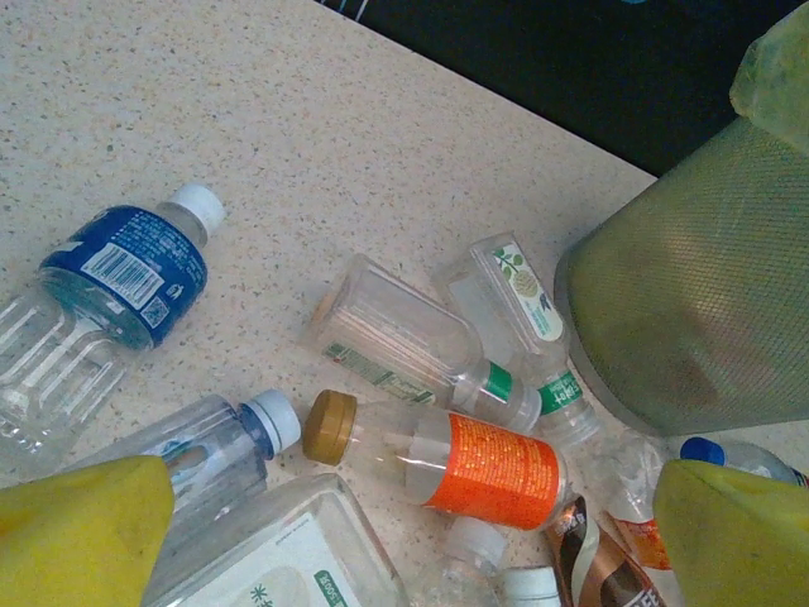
- For alignment with the blue-labelled white-capped bottle at pixel (110, 291), is a left correction of the hand required? (yes/no)
- Yes
- What's the distance from the claw tips to the orange label at pixel (501, 477) in m?
- 0.205 m
- How much more must the gripper move forward for its fingers to be level with the blue-labelled white-capped bottle at pixel (110, 291) in m?
- 0.126 m
